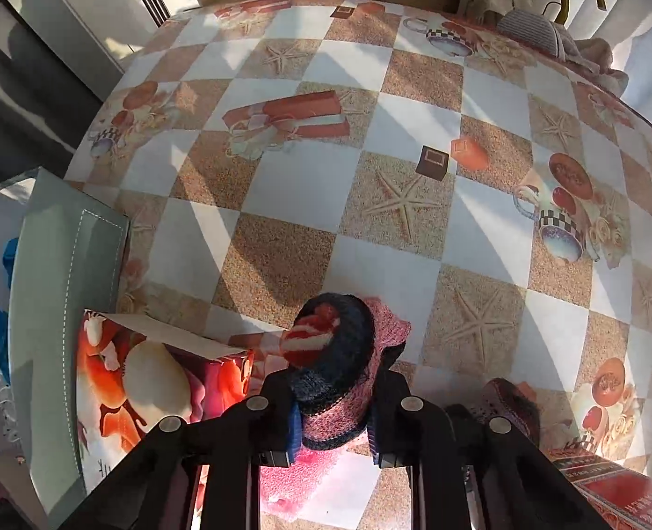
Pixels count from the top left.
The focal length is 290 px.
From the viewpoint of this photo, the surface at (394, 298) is 162 millimetres away.
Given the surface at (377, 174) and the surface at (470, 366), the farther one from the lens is the surface at (377, 174).
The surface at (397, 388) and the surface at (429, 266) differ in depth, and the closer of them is the surface at (397, 388).
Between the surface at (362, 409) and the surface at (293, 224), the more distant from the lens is the surface at (293, 224).
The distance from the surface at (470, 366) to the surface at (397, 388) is 89 millimetres.
